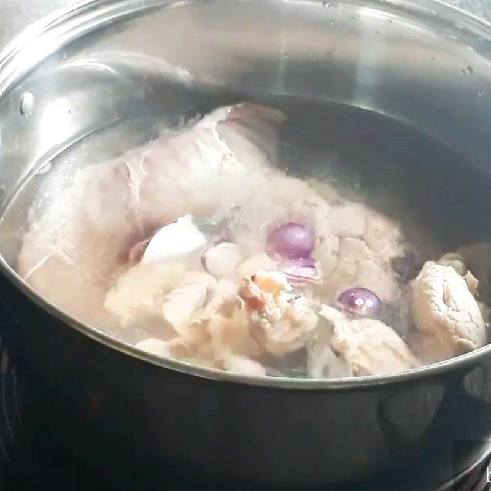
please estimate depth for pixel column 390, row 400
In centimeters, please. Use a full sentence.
Along the camera's viewing axis, pixel column 390, row 400 is 45.5cm out.
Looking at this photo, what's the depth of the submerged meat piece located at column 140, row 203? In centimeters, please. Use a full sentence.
The estimated depth of the submerged meat piece located at column 140, row 203 from the camera is 63.1cm.
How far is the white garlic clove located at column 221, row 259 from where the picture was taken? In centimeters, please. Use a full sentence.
The z-distance from the camera to the white garlic clove located at column 221, row 259 is 59.4cm.
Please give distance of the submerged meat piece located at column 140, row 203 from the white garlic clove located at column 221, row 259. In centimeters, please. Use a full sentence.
The submerged meat piece located at column 140, row 203 and the white garlic clove located at column 221, row 259 are 6.7cm apart.
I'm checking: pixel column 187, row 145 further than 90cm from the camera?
no
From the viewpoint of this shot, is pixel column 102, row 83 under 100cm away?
yes
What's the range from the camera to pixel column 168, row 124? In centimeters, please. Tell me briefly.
Measured from the camera, pixel column 168, row 124 is 69.7cm away.
